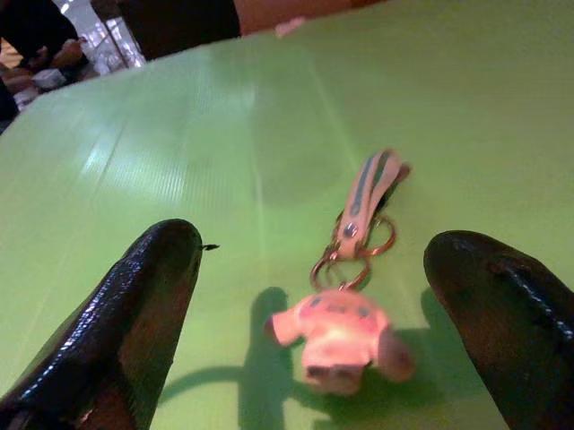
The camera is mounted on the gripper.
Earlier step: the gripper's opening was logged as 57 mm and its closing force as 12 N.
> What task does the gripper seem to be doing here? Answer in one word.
Grasping
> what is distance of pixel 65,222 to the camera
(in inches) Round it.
~10 inches.
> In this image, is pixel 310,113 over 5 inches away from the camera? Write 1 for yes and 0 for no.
1
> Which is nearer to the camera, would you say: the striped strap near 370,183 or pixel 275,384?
Pixel 275,384.
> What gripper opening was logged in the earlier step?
The logged gripper opening was 57 mm.
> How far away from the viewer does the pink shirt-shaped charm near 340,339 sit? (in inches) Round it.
~5 inches.
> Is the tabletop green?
Yes, the tabletop is green.
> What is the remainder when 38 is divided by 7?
The remainder is 3.
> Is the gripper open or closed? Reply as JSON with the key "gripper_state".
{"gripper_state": "open"}
